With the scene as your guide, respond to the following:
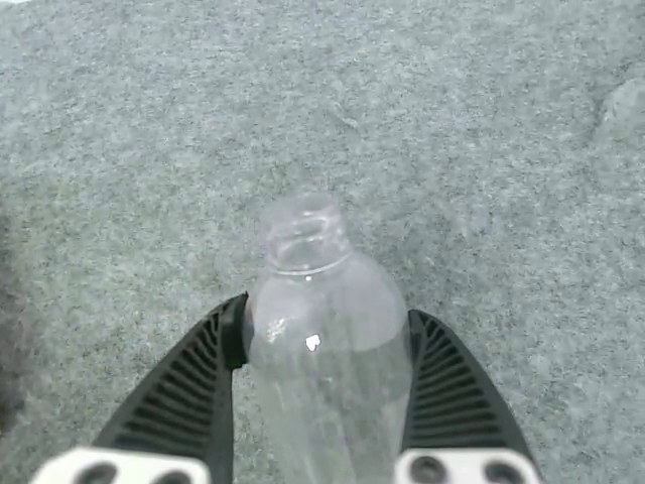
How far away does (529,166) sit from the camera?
0.25m

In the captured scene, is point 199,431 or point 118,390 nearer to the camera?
point 199,431

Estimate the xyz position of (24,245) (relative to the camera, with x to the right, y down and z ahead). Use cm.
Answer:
(-15.7, 0.1, 24.4)

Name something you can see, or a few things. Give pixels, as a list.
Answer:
- uncapped bottle [302,237]

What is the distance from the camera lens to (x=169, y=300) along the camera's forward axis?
8.90 inches

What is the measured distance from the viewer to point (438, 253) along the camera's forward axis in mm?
229

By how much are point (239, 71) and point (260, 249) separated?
0.417 ft

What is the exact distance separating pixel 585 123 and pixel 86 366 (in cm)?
29.1

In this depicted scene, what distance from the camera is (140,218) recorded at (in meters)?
0.25

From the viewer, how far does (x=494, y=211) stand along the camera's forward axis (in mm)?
237

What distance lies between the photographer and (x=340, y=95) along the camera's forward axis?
0.28m

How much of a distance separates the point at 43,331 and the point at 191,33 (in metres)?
0.21

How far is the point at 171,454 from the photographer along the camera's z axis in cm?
8.0

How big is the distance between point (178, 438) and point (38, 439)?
6.42 inches

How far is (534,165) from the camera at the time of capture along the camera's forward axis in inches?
9.74

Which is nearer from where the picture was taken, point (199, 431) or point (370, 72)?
point (199, 431)

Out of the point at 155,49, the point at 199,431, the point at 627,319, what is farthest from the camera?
the point at 155,49

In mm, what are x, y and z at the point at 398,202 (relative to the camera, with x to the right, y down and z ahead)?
(43, -22, 243)
